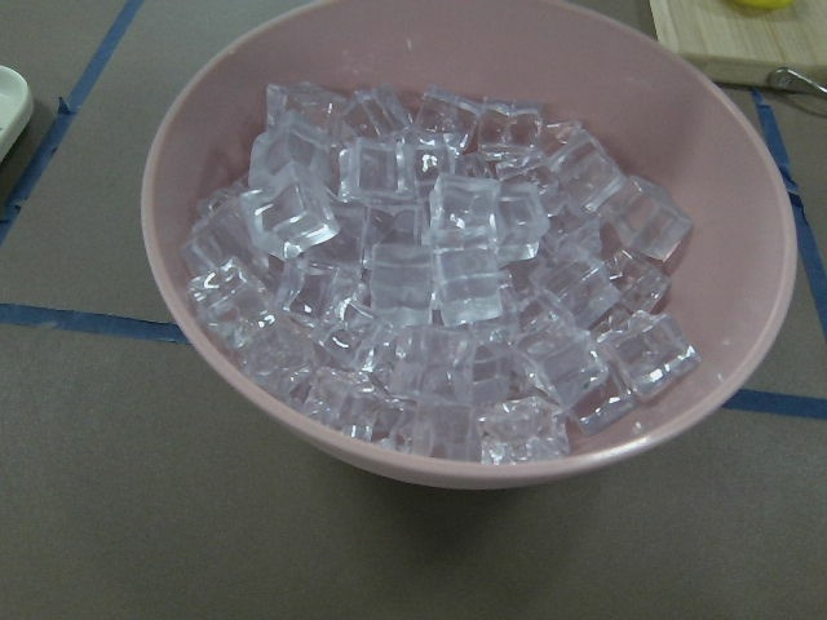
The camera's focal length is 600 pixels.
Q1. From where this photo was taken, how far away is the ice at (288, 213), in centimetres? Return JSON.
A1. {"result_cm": 20.3}

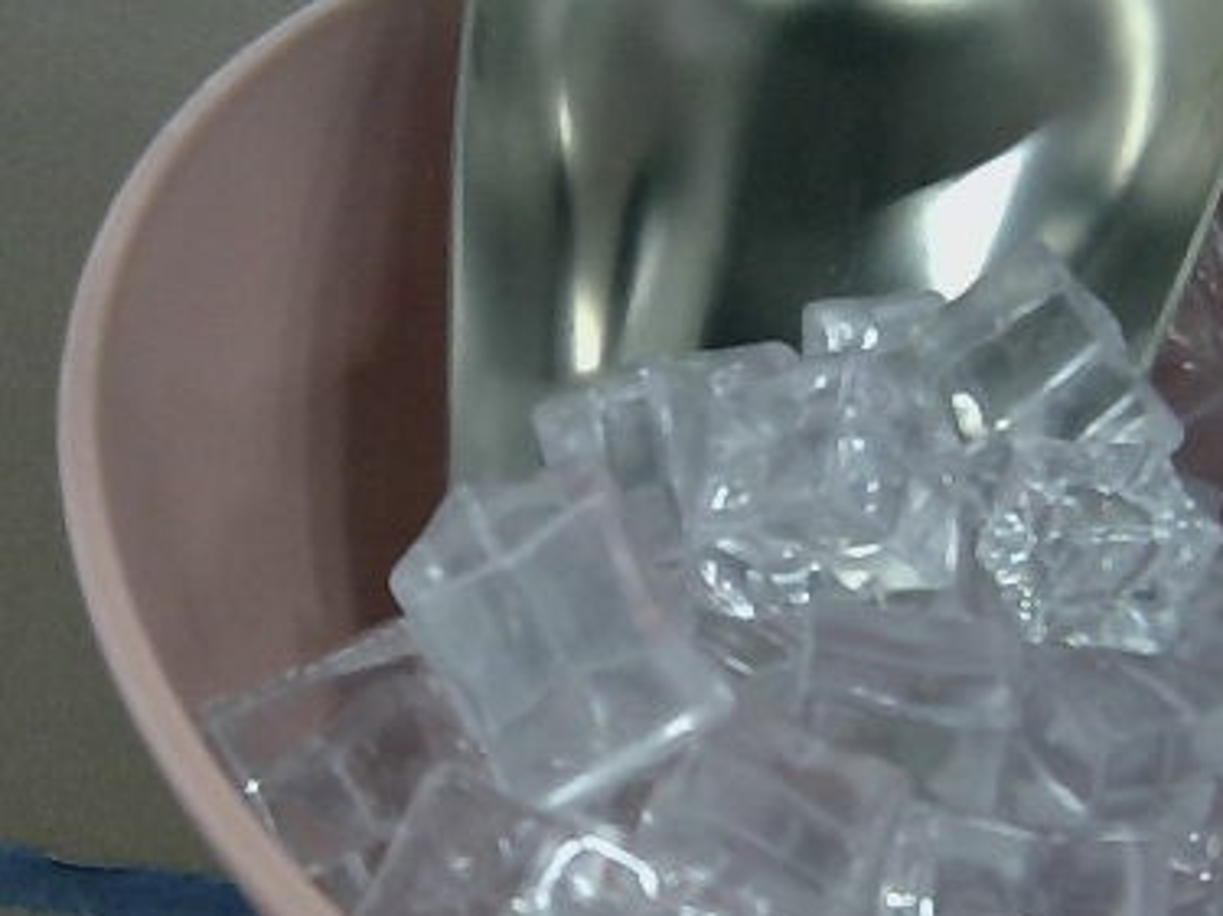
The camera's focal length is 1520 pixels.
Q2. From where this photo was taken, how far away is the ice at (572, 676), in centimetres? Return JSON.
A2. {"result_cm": 14.4}

